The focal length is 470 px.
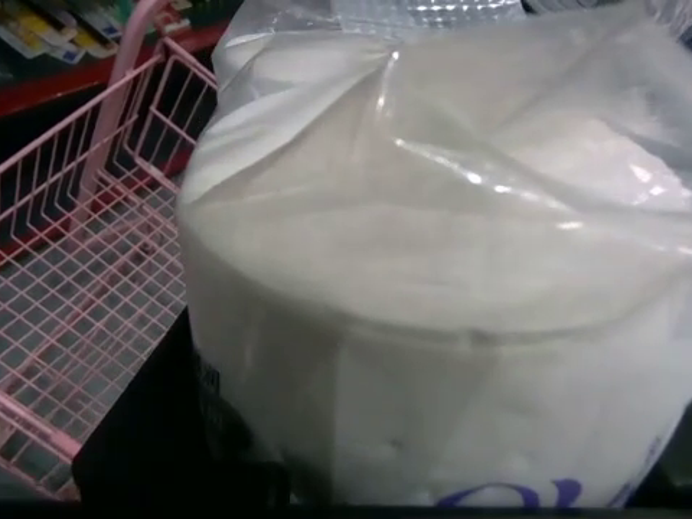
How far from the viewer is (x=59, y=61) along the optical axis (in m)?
0.898

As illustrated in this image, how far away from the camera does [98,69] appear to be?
951mm

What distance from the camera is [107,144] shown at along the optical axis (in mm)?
745

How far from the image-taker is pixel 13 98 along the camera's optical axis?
84.3 cm

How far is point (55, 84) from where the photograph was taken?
890mm

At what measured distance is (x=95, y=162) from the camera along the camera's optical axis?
2.461ft

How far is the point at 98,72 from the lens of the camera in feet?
3.123

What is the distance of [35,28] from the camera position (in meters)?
0.883

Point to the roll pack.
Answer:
(475, 289)

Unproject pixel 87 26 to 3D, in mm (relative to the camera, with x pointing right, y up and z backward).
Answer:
(-515, 465, -952)

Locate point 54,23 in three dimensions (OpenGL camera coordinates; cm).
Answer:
(-55.4, 44.8, -90.8)
